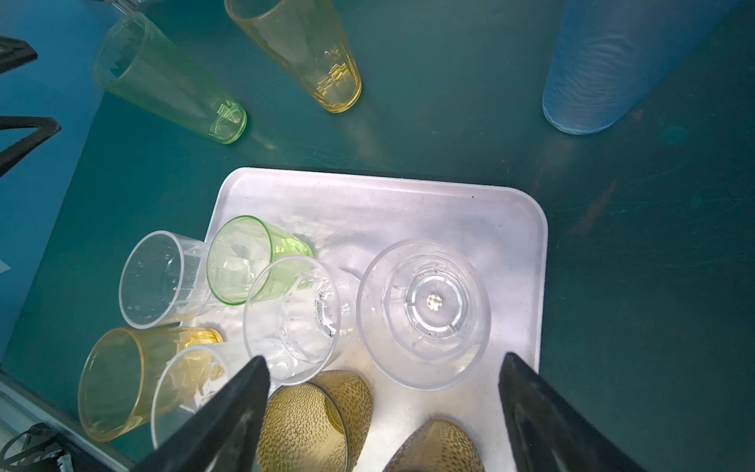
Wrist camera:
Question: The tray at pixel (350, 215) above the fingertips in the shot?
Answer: yes

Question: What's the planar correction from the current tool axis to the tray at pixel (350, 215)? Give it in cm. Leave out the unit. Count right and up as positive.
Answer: (-3.2, -3.5)

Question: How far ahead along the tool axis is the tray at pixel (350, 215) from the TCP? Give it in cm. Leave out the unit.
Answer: 20.6

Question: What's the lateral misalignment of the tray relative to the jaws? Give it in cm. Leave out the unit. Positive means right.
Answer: -3.2

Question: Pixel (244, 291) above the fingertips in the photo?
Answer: yes

